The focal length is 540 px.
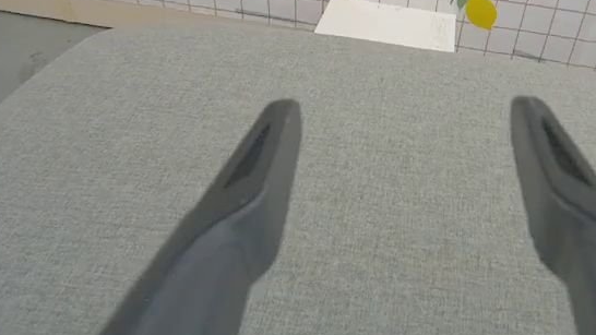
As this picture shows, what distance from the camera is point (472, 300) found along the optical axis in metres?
0.23

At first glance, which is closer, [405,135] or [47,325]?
[47,325]

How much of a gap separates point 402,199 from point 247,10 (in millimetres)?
768

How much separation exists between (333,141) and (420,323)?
0.12 meters

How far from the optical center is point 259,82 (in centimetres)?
36.7

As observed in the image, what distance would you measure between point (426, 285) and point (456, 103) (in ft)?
0.47

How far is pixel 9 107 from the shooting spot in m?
0.36

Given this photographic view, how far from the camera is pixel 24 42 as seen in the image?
3.575 ft

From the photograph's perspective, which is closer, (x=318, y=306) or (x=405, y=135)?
(x=318, y=306)

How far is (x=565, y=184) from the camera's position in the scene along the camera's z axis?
0.09 metres

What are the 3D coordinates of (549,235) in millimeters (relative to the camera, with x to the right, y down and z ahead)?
(46, 13, 95)

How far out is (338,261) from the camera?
25.4cm

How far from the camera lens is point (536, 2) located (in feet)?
2.66

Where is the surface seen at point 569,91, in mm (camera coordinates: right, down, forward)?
(193, -53, 354)

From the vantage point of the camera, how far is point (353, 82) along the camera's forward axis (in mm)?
363

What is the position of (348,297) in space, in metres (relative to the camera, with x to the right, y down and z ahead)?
(0.022, 0.055, 0.241)

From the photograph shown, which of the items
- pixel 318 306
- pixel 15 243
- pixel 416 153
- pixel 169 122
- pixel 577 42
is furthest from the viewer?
pixel 577 42

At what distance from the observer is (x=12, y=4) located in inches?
43.97

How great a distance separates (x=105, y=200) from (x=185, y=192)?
39 mm

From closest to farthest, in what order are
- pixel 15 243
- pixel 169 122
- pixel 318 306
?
pixel 318 306, pixel 15 243, pixel 169 122

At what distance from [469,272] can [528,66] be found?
0.21 meters

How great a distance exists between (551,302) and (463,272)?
4.0 centimetres

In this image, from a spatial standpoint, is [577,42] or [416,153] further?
[577,42]
